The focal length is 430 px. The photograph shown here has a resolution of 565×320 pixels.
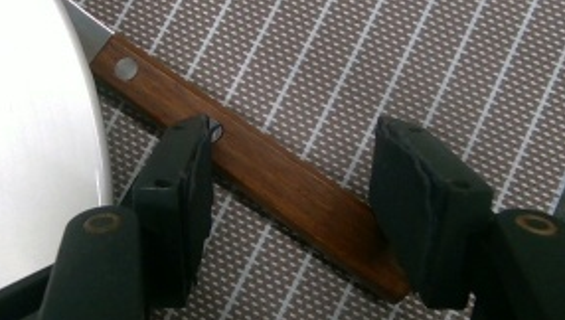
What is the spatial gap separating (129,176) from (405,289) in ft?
0.249

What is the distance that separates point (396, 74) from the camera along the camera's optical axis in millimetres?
119

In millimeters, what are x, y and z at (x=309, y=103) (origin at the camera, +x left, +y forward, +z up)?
(-7, 118, 15)

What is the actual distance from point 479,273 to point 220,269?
0.065m

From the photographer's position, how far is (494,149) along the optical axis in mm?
118

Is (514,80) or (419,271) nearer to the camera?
(419,271)

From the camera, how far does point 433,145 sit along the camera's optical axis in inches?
3.32

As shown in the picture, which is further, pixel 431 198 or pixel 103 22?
pixel 103 22

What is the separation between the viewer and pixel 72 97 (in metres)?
0.080

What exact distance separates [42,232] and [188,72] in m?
0.057

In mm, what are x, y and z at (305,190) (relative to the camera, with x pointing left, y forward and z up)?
(-6, 110, -8)

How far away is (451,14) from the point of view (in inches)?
4.73

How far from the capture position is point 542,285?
0.057 m

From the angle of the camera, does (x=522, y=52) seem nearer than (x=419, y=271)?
No

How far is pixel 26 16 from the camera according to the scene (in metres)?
0.082

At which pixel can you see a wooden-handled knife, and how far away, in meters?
(253, 164), 0.104 meters

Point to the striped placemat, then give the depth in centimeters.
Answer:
(394, 14), 12.0 centimeters

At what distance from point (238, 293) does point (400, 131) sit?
6.0cm

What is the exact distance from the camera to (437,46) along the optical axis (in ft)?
0.392
